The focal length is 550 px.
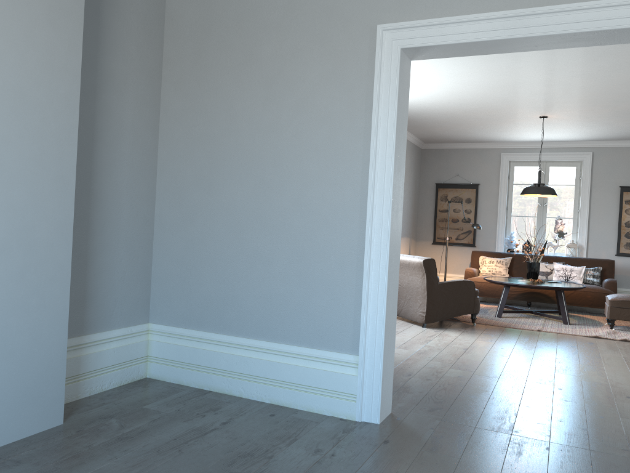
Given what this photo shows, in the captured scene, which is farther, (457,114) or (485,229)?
(485,229)

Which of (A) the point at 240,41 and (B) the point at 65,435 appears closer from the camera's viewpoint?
(B) the point at 65,435

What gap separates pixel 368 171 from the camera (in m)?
3.07

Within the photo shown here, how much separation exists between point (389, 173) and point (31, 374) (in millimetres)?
2058

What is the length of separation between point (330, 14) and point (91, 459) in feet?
8.60

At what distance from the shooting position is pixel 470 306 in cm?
638

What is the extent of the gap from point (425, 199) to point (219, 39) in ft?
23.8

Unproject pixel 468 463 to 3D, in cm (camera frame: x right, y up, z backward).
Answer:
(72, -108, -255)

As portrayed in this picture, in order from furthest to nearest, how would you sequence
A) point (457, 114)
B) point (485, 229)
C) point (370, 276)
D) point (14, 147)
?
point (485, 229) → point (457, 114) → point (370, 276) → point (14, 147)

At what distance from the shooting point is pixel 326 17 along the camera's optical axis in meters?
3.19

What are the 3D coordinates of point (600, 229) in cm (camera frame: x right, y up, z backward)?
(470, 6, -899)

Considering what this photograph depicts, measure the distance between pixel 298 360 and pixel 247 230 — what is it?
85 cm

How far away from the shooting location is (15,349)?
2495mm

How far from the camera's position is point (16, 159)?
2.45 meters

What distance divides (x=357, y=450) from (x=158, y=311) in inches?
67.7

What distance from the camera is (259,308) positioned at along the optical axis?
132 inches

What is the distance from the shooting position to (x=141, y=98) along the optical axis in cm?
353

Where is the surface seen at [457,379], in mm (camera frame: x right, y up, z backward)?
(1051, -1082, -4028)

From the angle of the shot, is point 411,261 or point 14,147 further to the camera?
point 411,261

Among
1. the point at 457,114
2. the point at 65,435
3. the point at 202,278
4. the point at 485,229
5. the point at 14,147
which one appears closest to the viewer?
the point at 14,147

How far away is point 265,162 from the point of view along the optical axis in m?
3.35

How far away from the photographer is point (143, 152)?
3.57 meters

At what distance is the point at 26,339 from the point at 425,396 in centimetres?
237
